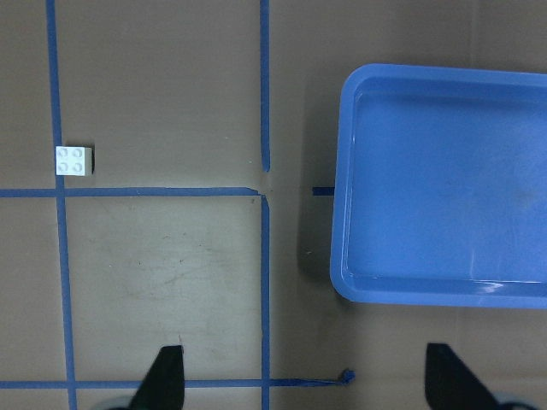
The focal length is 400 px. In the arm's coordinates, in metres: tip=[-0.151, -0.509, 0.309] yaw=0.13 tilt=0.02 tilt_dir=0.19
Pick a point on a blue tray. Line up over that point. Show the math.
Blue tray: at (439, 224)
Spot straight below the gripper: (281, 226)
Gap right in the image: about 0.190 m
Gap up in the image: about 0.000 m
Image right, in the arm's axes = (cos(yaw), sin(yaw)) = (cos(0.13), sin(0.13)) = (0.992, 0.130)
Image up, in the arm's axes = (-sin(yaw), cos(yaw)) = (-0.130, 0.992)
Move = gap right * image right + gap up * image up = 0.190 * (0.992, 0.130) + 0.000 * (-0.130, 0.992) = (0.188, 0.025) m
New position = tip + move = (-0.151, -0.509) + (0.188, 0.025) = (0.037, -0.484) m
Length of the move = sqrt(0.188^2 + 0.025^2) = 0.190 m
Lined up before the move (within 0.02 m)? 0.190 >= 0.02, so no
